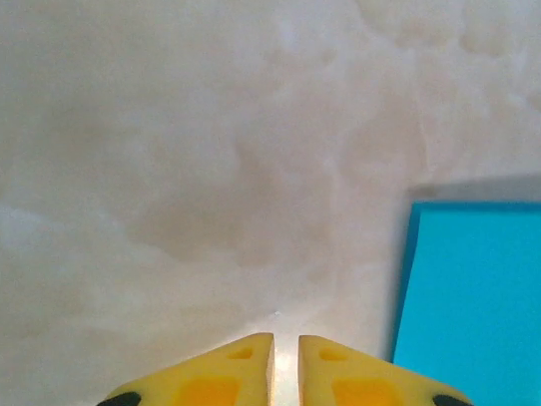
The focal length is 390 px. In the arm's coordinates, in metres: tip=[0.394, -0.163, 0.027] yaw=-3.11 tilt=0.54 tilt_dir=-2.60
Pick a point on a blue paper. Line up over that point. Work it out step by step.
Blue paper: pixel (490, 307)
Going straight down, the gripper lands at: (265, 330)
Gap right in the picture: about 0.081 m
Gap up in the picture: about -0.008 m, ignoring height (the point only appears above the landing spot because of the viewpoint)
Picture right, in the arm's axes = (cos(yaw), sin(yaw)) = (cos(-3.11), sin(-3.11)) = (-1.000, -0.032)
Picture up, in the arm's axes = (-sin(yaw), cos(yaw)) = (0.032, -1.000)
Move = gap right * picture right + gap up * picture up = 0.081 * (-1.000, -0.032) + (-0.008) * (0.032, -1.000) = (-0.081, 0.005) m
Goal = tip + move = (0.394, -0.163) + (-0.081, 0.005) = (0.313, -0.158) m
Distance to move = sqrt((-0.081)^2 + 0.005^2) = 0.081 m
Lined up already (within 0.02 m)? 0.081 >= 0.02, so no
